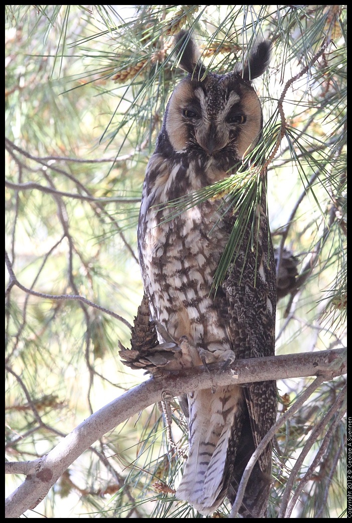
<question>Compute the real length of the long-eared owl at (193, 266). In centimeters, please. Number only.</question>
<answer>37.9</answer>
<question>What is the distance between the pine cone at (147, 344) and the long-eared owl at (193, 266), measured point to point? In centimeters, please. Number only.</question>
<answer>9.7</answer>
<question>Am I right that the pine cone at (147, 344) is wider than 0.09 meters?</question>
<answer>No</answer>
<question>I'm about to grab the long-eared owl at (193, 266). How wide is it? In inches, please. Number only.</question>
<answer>3.9</answer>
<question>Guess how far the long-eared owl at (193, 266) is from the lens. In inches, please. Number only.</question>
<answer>24.3</answer>
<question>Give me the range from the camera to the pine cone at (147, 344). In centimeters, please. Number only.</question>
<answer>54.1</answer>
